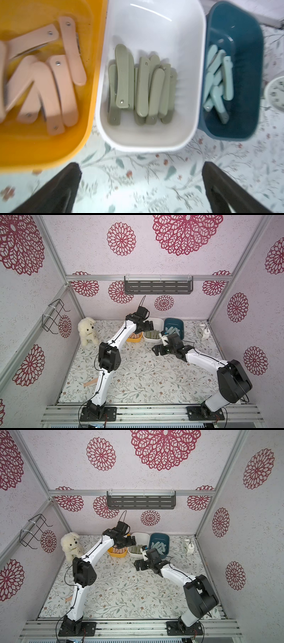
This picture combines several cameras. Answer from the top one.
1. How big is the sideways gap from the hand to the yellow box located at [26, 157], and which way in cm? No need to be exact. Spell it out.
Left thirteen centimetres.
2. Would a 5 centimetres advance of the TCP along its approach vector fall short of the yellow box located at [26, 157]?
No.
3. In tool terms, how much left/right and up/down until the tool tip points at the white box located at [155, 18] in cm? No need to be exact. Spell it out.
Right two centimetres and up ten centimetres.
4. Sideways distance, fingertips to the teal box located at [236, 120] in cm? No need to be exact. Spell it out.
Right twenty-two centimetres.
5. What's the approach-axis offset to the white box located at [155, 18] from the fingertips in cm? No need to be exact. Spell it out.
Twenty-one centimetres.
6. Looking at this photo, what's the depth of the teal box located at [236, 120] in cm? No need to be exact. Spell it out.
Thirty-one centimetres.
